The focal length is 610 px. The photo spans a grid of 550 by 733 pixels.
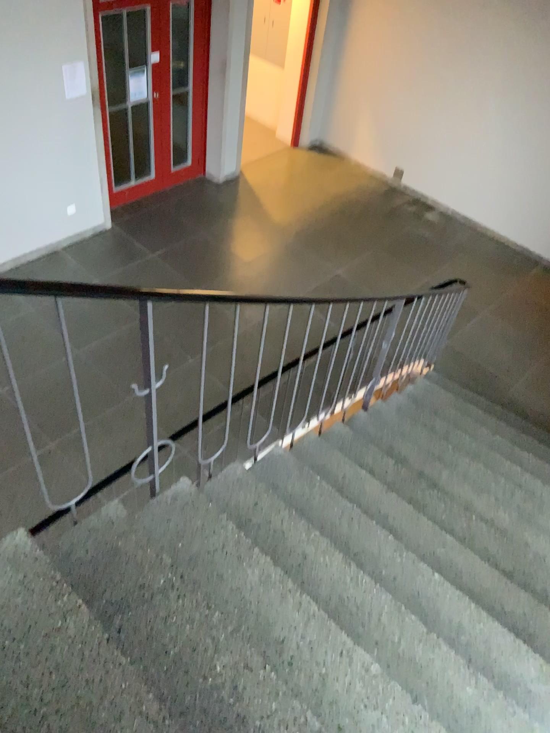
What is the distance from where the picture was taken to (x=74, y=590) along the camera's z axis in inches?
66.2

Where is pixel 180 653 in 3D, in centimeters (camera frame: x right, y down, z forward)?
(-26, 81, 167)

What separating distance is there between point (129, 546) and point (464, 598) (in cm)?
138

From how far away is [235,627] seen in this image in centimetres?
184

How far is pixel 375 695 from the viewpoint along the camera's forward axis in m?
1.80

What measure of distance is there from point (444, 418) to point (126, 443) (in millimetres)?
2294

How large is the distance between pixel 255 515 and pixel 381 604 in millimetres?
560

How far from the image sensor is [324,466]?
293 centimetres

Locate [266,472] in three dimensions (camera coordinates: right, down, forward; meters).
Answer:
(-0.03, 0.50, 2.68)

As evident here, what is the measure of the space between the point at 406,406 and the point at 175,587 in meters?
2.56

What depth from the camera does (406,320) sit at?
3.80 meters

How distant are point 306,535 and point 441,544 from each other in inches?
28.8

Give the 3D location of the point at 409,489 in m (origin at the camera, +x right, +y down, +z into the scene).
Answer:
(0.69, 0.66, 3.09)

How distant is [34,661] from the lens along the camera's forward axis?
147 centimetres

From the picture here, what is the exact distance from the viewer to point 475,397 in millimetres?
4922

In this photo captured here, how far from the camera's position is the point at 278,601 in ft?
6.53

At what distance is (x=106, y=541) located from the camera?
1.88m

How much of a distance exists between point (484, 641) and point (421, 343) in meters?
2.25
